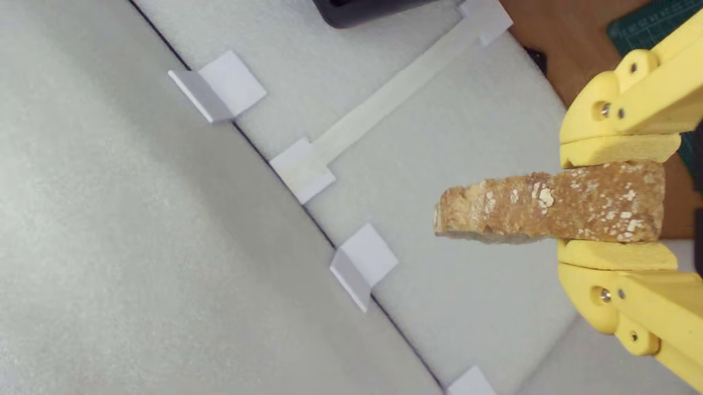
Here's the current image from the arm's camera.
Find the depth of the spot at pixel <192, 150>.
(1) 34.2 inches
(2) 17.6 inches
2

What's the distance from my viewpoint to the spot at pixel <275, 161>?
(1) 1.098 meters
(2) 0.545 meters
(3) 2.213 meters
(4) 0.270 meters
2

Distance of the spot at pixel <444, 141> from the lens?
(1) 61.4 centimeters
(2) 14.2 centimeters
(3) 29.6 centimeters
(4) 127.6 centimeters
1

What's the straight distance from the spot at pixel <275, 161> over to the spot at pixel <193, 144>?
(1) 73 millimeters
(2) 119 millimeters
2

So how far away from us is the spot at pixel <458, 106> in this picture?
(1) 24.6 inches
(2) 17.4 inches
1

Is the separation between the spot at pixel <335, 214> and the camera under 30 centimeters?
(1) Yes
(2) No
2

